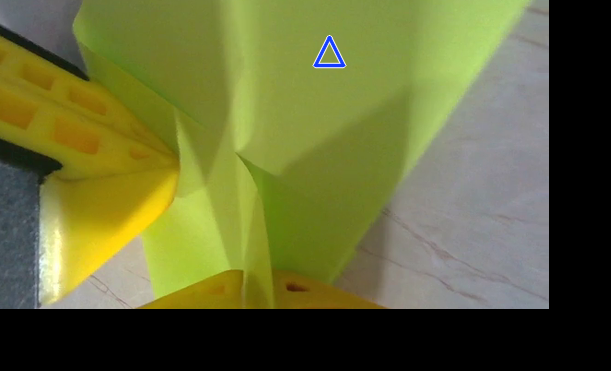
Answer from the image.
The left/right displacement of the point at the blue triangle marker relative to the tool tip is 0.014 m right.
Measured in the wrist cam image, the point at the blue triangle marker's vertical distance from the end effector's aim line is 0.059 m up.
